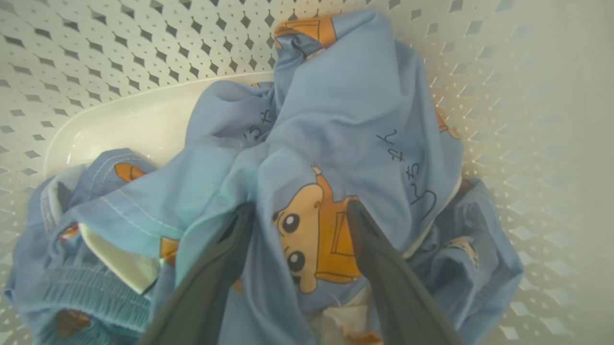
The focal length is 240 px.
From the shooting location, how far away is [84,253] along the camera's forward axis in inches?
4.83

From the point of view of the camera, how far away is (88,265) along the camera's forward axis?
0.390ft

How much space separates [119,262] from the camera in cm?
11.5

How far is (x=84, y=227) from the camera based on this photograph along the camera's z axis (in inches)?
4.66

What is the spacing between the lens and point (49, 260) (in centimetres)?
13.2

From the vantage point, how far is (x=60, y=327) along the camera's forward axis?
11.1 cm

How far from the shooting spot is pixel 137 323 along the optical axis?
4.27 inches

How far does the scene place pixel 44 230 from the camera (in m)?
0.143

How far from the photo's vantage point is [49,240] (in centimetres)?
13.8
